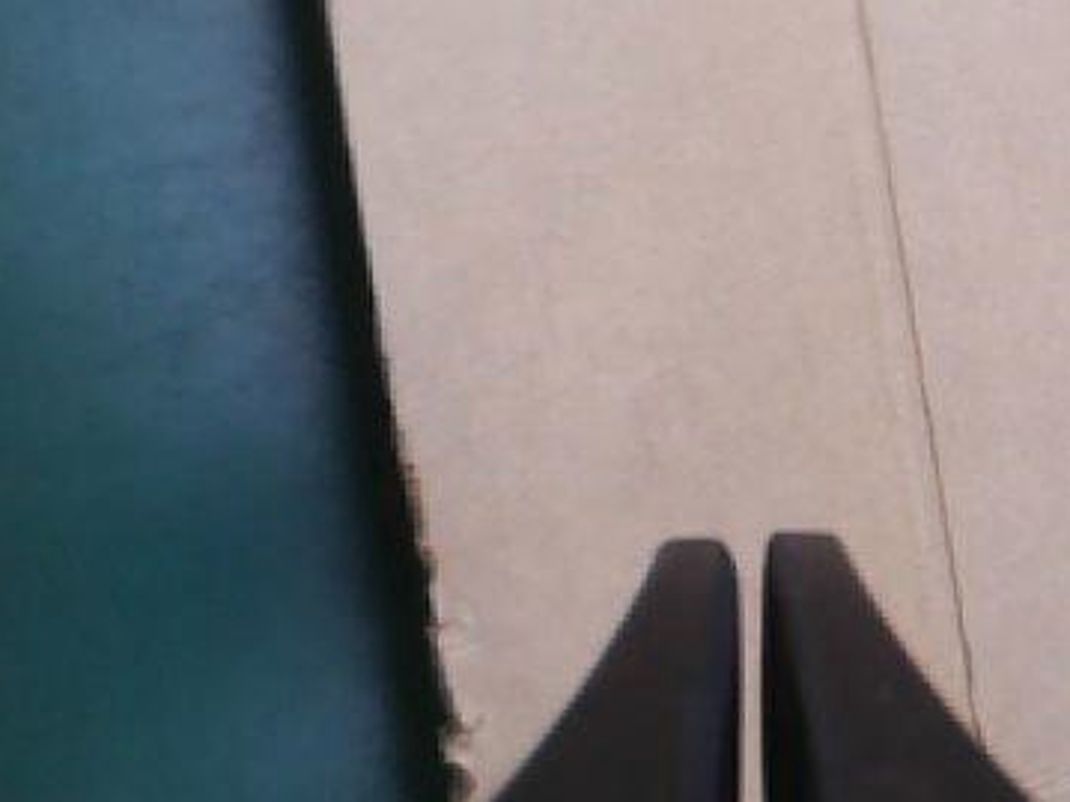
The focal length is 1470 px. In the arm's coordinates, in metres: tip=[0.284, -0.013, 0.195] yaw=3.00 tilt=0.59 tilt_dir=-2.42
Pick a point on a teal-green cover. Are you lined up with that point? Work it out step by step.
Teal-green cover: pixel (120, 696)
Spot straight below the gripper: (444, 516)
Gap right in the image ≈ -0.047 m
Gap up in the image ≈ -0.022 m
Image right, in the arm's axes = (cos(yaw), sin(yaw)) = (cos(3.00), sin(3.00)) = (-0.990, 0.141)
Image up, in the arm's axes = (-sin(yaw), cos(yaw)) = (-0.141, -0.990)
Move = gap right × image right + gap up × image up = -0.047 × (-0.990, 0.141) + (-0.022) × (-0.141, -0.990) = (0.050, 0.015) m
New position = tip + move = (0.284, -0.013) + (0.050, 0.015) = (0.334, 0.002) m
Distance to move = √(0.050² + 0.015²) = 0.052 m
Lined up (within 0.02 m)? 0.052 ≥ 0.02, so no
